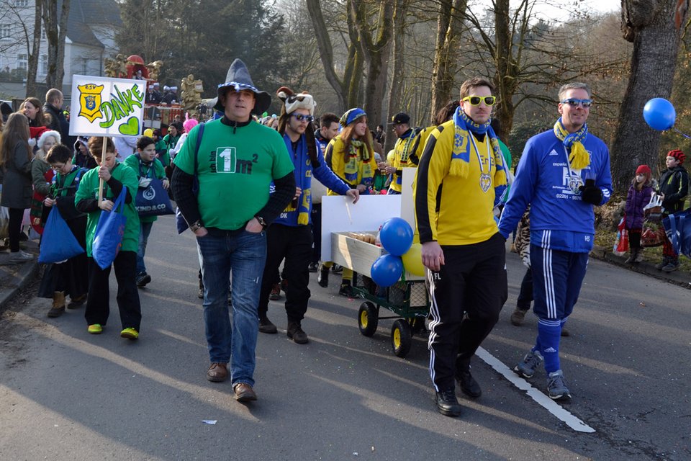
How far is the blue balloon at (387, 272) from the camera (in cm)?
597.7
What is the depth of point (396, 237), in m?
5.965
